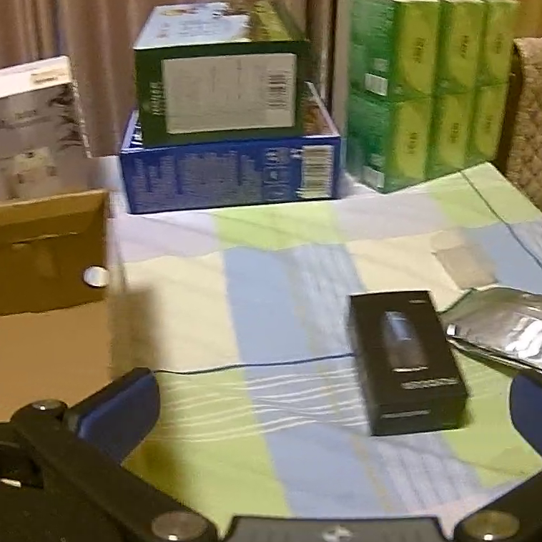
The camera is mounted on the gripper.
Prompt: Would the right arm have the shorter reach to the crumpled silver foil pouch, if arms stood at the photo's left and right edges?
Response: yes

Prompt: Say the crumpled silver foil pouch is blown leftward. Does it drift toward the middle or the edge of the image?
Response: the middle

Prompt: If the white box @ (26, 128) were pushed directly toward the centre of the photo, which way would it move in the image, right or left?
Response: right

